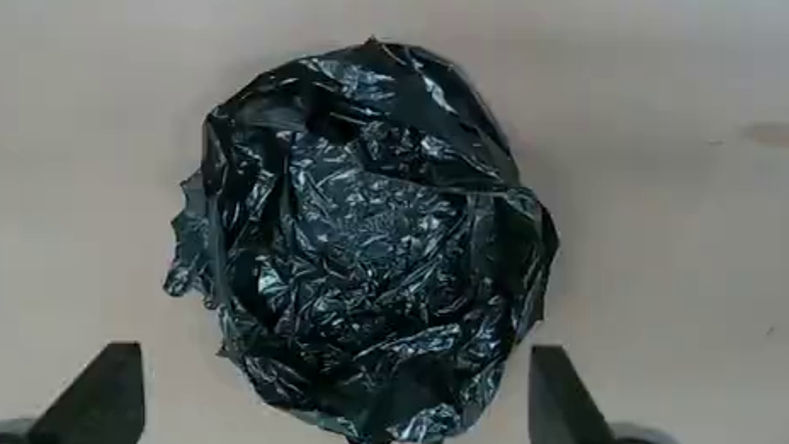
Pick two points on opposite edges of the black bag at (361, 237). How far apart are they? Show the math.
Real span ≈ 36.3 cm
Endpoints: (238, 92), (494, 394)
Apparent span = √((494 - 238)² + (394 - 92)²) = 396 px
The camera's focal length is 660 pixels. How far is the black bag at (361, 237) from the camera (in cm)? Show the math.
Depth = focal length · real span / apparent span = 660 · 36.3 / 396 = 60.5 cm
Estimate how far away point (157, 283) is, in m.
0.648
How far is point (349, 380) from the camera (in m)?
0.628
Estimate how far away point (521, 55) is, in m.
0.593
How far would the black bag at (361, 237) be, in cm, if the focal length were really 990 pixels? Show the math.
Depth = focal length · real span / apparent span = 990 · 36.3 / 396 = 90.8 cm
